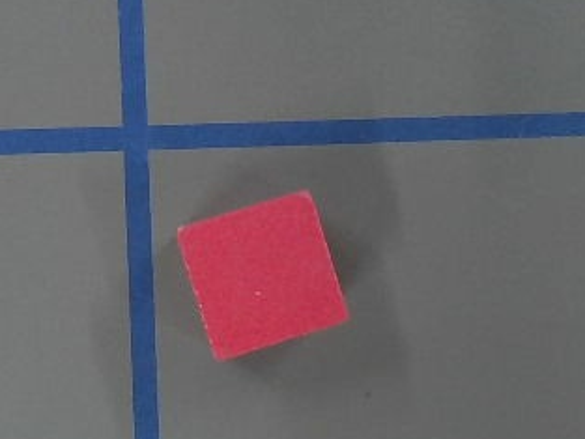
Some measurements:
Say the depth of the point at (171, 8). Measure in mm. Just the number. 348
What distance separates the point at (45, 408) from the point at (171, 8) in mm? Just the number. 168
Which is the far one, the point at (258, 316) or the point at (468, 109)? point at (468, 109)
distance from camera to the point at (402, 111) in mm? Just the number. 359
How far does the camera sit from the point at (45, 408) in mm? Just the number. 341
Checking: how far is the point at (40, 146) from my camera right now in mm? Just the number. 341
